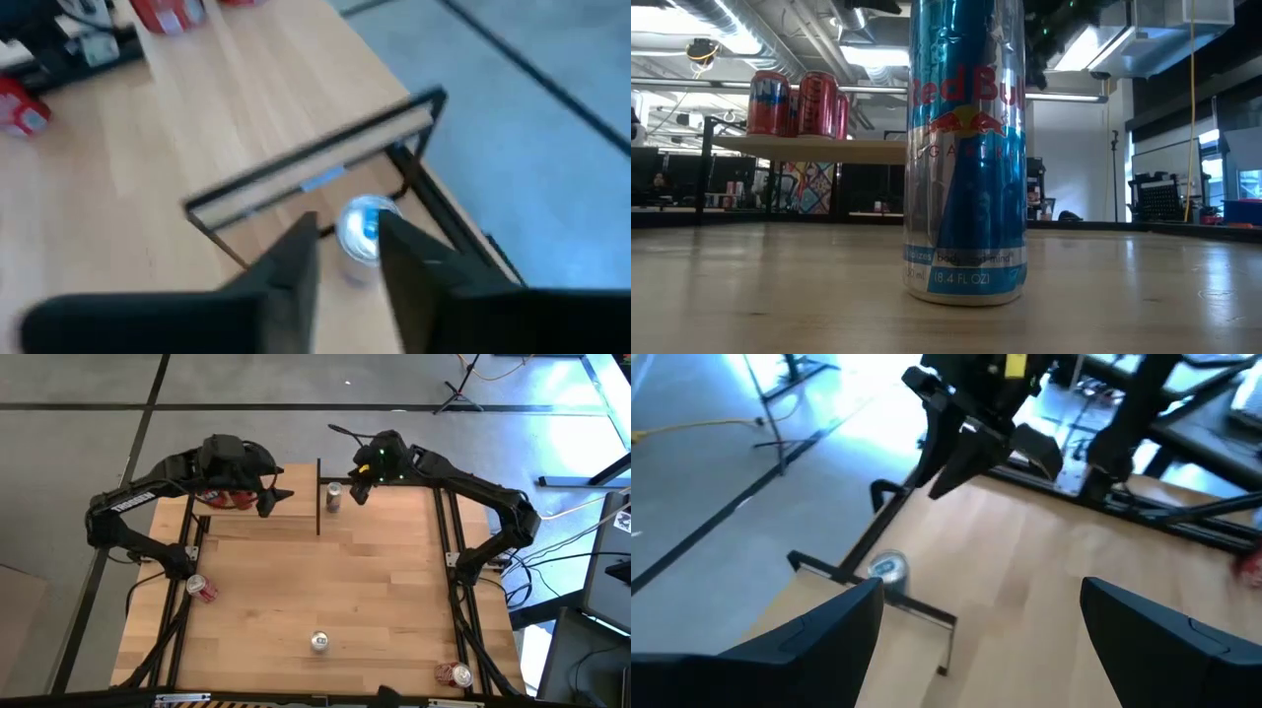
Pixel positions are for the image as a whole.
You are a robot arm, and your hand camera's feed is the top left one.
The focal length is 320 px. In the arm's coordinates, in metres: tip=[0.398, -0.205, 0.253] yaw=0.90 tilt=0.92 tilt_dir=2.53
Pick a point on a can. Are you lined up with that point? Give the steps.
Can: at (363, 228)
Going straight down, the gripper lands at: (341, 327)
Offset right in the image ≈ 0.017 m
Offset up in the image ≈ 0.051 m
Image right, in the arm's axes = (cos(yaw), sin(yaw)) = (cos(0.90), sin(0.90)) = (0.622, 0.783)
Image up, in the arm's axes = (-sin(yaw), cos(yaw)) = (-0.783, 0.622)
Move = offset right · image right + offset up · image up = 0.017 · (0.622, 0.783) + 0.051 · (-0.783, 0.622) = (-0.029, 0.045) m
Goal = tip + move = (0.398, -0.205) + (-0.029, 0.045) = (0.369, -0.160) m
Distance to move = √((-0.029)² + 0.045²) = 0.054 m
Lined up (within 0.02 m)? 0.054 ≥ 0.02, so no
